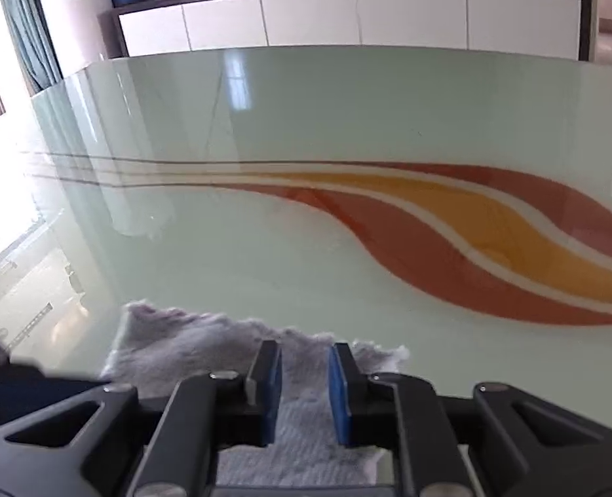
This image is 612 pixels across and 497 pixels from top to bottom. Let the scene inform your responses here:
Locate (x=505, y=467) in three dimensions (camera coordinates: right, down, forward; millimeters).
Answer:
(30, 33, 64)

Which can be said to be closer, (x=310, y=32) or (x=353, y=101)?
(x=353, y=101)

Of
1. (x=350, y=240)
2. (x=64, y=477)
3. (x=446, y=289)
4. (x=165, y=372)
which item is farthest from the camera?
(x=350, y=240)

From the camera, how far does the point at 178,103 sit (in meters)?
0.485

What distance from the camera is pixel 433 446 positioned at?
69 millimetres

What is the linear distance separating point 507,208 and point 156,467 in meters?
0.253

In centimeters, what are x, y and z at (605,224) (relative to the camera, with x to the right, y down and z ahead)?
(17.2, -1.4, 24.3)

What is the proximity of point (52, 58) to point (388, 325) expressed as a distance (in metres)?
2.474

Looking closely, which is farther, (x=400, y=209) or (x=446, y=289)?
(x=400, y=209)

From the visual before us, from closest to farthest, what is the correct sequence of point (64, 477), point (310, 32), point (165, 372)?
point (64, 477)
point (165, 372)
point (310, 32)

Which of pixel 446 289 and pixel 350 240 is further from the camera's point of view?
pixel 350 240

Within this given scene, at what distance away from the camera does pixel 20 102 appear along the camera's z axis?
2236 mm

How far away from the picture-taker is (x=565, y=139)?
1.064ft

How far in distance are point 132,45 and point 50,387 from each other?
87.08 inches

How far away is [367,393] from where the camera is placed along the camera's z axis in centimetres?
10.2

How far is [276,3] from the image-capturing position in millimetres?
1630

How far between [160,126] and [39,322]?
0.257 meters

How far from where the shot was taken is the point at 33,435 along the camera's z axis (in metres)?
0.067

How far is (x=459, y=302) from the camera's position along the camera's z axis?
0.707 ft

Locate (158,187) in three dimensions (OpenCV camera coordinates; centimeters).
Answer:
(-10.8, -4.4, 34.3)

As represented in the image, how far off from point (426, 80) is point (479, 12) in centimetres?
118.1

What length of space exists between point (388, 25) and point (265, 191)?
144.3cm

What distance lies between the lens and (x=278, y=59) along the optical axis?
1.836ft
